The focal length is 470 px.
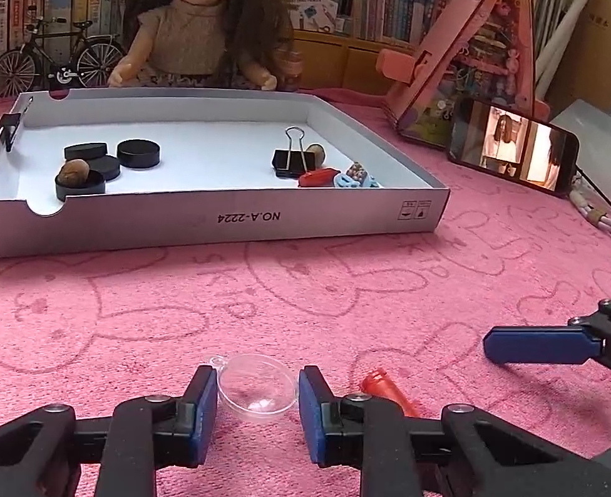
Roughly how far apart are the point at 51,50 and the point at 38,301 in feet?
1.392

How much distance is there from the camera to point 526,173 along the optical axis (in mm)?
516

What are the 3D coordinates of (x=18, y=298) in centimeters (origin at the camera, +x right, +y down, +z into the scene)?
(-13.7, 2.3, 19.3)

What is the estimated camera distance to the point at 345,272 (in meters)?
0.276

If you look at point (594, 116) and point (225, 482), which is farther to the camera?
point (594, 116)

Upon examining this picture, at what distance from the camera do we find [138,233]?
0.791 feet

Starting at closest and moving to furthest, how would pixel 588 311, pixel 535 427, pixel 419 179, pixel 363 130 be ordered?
pixel 535 427 → pixel 588 311 → pixel 419 179 → pixel 363 130

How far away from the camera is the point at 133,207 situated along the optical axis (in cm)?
23.1

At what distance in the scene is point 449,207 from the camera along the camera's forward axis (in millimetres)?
398

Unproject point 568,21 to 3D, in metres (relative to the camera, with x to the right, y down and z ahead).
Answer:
(0.493, -0.416, 0.688)

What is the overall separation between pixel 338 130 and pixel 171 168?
0.609 feet

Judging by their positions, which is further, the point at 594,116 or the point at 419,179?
the point at 594,116

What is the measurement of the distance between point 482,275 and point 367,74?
460 millimetres

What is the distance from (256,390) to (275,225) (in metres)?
0.119

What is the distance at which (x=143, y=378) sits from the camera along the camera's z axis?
17.5 centimetres

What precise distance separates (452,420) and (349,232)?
0.220 meters

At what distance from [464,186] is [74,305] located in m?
0.383

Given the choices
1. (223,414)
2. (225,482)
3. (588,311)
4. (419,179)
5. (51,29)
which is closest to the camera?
(225,482)

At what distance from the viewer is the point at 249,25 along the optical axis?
470 millimetres

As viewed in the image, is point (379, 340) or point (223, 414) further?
point (379, 340)

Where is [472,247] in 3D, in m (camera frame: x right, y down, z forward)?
(0.129, -0.001, 0.343)

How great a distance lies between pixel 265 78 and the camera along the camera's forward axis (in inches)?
18.67

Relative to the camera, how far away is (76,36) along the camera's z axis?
0.486 meters
